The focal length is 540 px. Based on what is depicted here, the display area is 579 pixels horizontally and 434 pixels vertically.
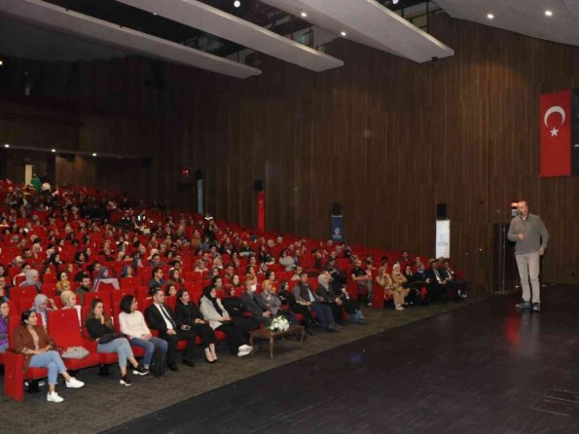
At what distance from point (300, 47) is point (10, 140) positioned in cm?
1054

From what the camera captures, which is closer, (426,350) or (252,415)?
(252,415)

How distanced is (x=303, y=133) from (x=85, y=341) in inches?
452

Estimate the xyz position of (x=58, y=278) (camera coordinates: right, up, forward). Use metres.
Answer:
(-3.30, -0.89, 7.70)

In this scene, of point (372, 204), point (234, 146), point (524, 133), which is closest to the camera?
point (524, 133)

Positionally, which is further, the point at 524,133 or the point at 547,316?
the point at 524,133

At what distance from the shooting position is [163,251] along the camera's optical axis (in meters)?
10.5

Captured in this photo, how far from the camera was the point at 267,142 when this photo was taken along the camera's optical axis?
16.9 metres

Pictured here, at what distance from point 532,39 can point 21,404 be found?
1155cm

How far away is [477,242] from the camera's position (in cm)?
1229

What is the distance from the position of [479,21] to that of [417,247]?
5475 millimetres

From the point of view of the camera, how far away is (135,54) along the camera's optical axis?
20.2 m

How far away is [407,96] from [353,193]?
292 cm

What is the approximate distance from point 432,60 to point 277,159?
559 centimetres

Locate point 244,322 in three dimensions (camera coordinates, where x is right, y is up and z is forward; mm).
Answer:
(-537, -1268, 6435)

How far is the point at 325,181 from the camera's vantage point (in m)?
15.4

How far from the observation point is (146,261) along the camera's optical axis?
944 cm

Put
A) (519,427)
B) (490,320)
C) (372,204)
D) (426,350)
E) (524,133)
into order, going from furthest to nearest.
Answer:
(372,204), (524,133), (490,320), (426,350), (519,427)

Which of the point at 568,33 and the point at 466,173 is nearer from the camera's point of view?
the point at 568,33

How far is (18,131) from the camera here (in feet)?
59.2

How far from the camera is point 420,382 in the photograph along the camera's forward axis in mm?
4703

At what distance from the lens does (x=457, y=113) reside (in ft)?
41.7

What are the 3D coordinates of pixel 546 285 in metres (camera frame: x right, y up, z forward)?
(5.11, -1.36, 10.59)
